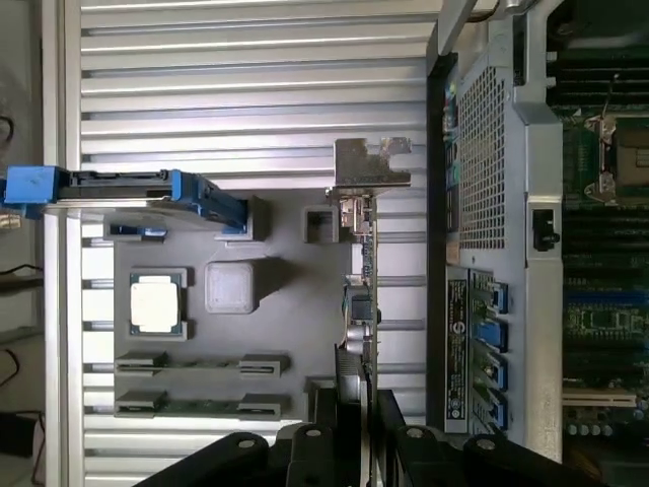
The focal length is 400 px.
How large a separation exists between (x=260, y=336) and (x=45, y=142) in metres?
0.270

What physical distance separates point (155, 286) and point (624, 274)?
1.281 feet

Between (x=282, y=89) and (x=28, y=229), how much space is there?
1.131m

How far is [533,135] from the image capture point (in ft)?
0.632

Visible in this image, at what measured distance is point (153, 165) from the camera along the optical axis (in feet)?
1.199

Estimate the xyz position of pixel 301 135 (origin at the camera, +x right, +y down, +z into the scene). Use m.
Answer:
(-0.019, -0.101, 0.356)

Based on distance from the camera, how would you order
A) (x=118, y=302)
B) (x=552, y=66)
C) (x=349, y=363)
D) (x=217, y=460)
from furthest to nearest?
1. (x=118, y=302)
2. (x=552, y=66)
3. (x=349, y=363)
4. (x=217, y=460)

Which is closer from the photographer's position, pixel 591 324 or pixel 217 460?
pixel 217 460

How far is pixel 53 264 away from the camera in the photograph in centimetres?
36.6

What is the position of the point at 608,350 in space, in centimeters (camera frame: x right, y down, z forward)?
(23.4, 8.4, 32.4)

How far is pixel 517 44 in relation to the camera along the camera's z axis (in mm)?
204

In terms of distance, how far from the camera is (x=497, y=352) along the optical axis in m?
0.232

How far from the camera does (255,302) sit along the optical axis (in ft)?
0.703

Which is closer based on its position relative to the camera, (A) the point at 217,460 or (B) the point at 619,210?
(A) the point at 217,460

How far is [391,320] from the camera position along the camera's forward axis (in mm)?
349

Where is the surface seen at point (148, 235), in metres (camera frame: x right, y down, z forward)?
(-0.151, -0.011, 0.344)

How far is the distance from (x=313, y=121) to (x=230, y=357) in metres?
0.222

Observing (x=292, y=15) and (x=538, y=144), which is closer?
(x=538, y=144)

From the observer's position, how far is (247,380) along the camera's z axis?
1.137ft

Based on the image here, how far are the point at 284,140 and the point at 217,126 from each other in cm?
6.3

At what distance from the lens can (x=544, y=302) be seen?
0.647 feet

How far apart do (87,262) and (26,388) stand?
1.205m

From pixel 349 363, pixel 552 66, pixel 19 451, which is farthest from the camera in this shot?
pixel 19 451
